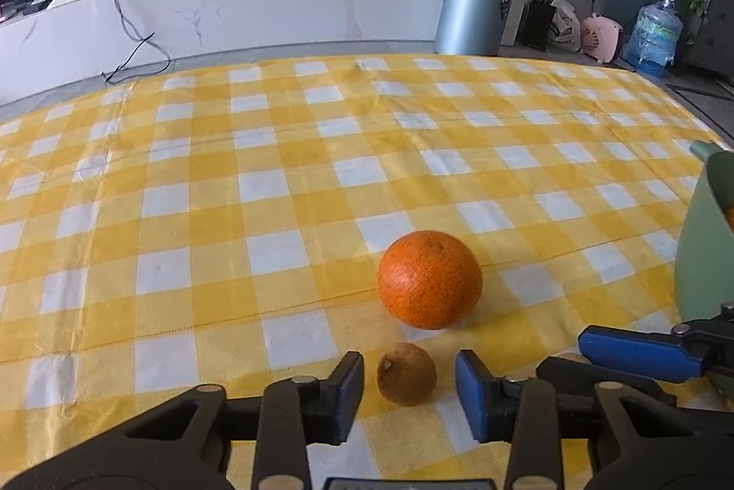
the orange distance from lens (cm): 18
the small brown fruit depth from viewpoint (cm): 17
